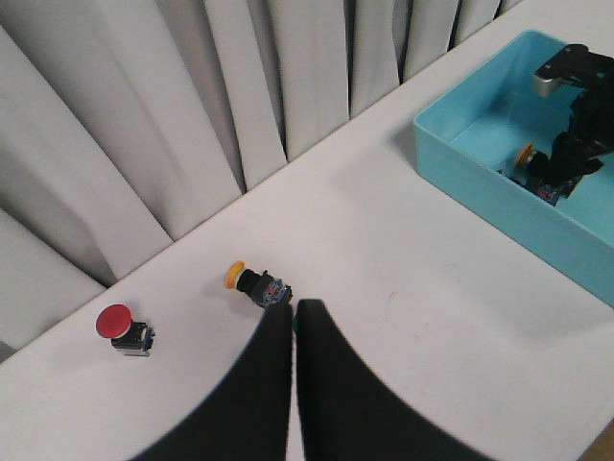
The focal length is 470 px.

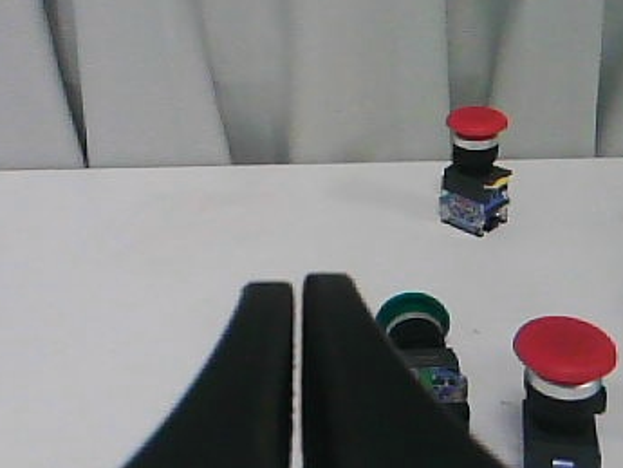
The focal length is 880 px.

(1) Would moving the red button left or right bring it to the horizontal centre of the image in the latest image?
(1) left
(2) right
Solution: (1)
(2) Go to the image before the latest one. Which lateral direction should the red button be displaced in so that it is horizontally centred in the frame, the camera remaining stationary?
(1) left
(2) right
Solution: (2)
